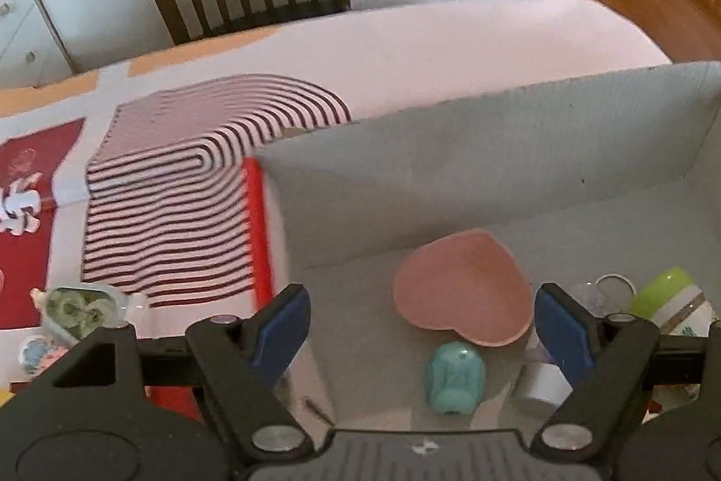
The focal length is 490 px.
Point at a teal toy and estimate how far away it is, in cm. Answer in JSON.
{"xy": [455, 379], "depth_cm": 22.8}
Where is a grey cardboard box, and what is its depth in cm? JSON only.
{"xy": [495, 152], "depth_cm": 25.4}
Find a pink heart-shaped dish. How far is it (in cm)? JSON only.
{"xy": [462, 297], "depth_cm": 25.5}
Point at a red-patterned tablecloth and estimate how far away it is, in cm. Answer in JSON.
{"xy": [166, 198], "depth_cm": 31.8}
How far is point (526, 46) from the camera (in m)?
0.419
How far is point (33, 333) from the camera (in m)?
0.254
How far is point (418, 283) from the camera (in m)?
0.261
